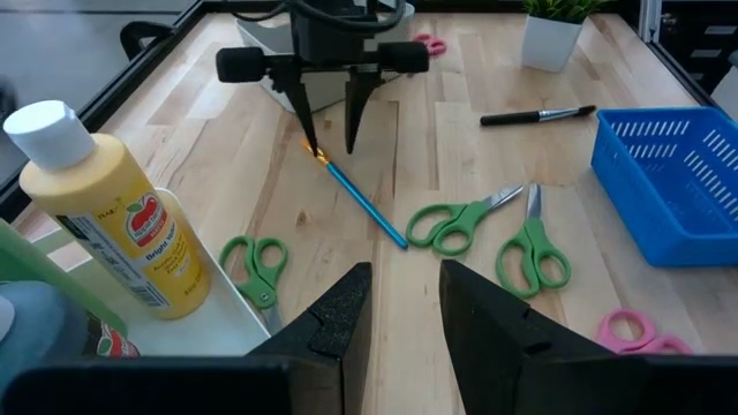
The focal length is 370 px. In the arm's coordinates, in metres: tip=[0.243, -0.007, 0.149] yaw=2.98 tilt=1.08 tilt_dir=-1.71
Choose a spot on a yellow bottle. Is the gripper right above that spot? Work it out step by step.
Yellow bottle: pixel (110, 219)
Where the gripper would land: below the picture
Offset right in the picture ≈ -0.150 m
Offset up in the picture ≈ 0.067 m
Picture right, in the arm's axes = (cos(yaw), sin(yaw)) = (cos(2.98), sin(2.98)) = (-0.987, 0.161)
Picture up, in the arm's axes = (-sin(yaw), cos(yaw)) = (-0.161, -0.987)
Move = offset right × picture right + offset up × picture up = -0.150 × (-0.987, 0.161) + 0.067 × (-0.161, -0.987) = (0.137, -0.090) m
Target = tip + move = (0.243, -0.007) + (0.137, -0.090) = (0.380, -0.097) m
Length of the move = √(0.137² + (-0.090)²) = 0.164 m
Lined up (within 0.02 m)? 0.164 ≥ 0.02, so no
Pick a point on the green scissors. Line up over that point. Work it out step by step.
Green scissors: pixel (462, 219)
Where the gripper would land: below the picture
Offset right in the picture ≈ 0.064 m
Offset up in the picture ≈ 0.155 m
Picture right, in the arm's axes = (cos(yaw), sin(yaw)) = (cos(2.98), sin(2.98)) = (-0.987, 0.161)
Picture up, in the arm's axes = (-sin(yaw), cos(yaw)) = (-0.161, -0.987)
Move = offset right × picture right + offset up × picture up = 0.064 × (-0.987, 0.161) + 0.155 × (-0.161, -0.987) = (-0.088, -0.143) m
Target = tip + move = (0.243, -0.007) + (-0.088, -0.143) = (0.155, -0.150) m
Length of the move = √((-0.088)² + (-0.143)²) = 0.168 m
Lined up already (within 0.02 m)? 0.168 ≥ 0.02, so no
